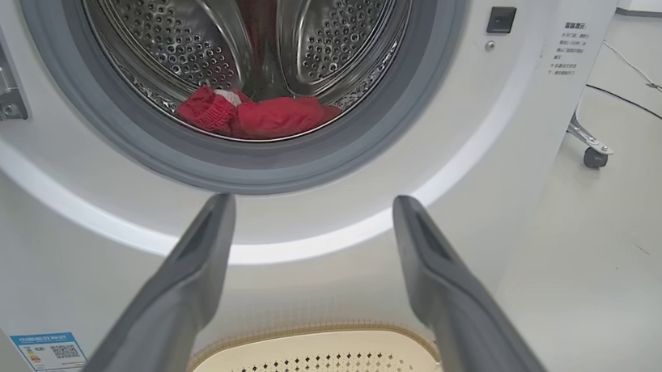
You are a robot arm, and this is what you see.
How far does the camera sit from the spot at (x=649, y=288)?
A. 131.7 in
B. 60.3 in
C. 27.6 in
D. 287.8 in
C
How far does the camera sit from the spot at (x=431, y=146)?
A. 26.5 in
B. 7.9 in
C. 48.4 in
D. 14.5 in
D
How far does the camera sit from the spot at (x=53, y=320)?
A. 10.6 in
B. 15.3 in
B
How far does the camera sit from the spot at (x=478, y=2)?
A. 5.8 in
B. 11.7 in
B
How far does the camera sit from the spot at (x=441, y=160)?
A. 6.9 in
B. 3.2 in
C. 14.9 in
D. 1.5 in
C
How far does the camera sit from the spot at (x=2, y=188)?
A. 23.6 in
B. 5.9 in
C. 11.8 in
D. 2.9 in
C
